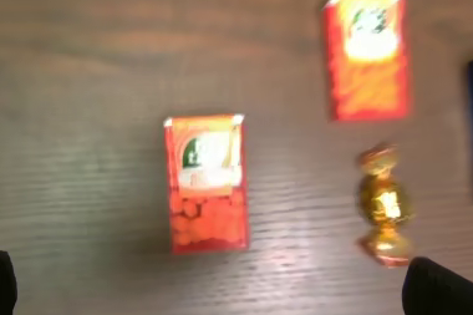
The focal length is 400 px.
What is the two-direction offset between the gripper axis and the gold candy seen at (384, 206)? right 8.7 centimeters; down 5.1 centimeters
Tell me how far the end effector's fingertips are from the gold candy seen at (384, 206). ~14.3 centimeters
